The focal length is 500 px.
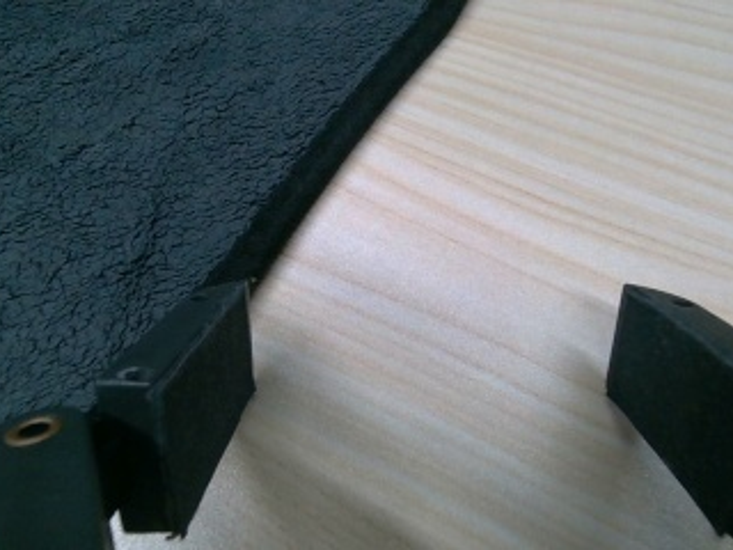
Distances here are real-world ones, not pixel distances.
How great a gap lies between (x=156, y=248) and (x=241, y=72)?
0.064 metres

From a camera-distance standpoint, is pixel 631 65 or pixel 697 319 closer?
pixel 697 319

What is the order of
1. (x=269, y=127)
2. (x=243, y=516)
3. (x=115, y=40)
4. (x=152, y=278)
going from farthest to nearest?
(x=115, y=40)
(x=269, y=127)
(x=152, y=278)
(x=243, y=516)

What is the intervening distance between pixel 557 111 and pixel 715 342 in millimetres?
99

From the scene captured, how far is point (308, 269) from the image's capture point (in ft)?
0.395

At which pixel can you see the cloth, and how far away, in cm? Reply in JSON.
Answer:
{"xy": [69, 147], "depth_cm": 13.9}

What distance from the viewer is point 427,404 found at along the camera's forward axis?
10.4 cm

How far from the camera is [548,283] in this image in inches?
4.59

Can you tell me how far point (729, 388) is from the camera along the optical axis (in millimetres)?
60

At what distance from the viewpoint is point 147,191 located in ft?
0.427

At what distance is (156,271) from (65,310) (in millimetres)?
21

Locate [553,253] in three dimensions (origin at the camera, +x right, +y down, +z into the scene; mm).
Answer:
(46, -5, 120)

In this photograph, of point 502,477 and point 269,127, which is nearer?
point 502,477

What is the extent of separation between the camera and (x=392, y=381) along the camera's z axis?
0.106 m

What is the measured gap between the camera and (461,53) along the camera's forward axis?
15.7 cm

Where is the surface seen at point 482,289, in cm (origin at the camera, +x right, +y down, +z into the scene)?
(2.7, 0.4, 11.6)

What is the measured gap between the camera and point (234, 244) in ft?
0.398
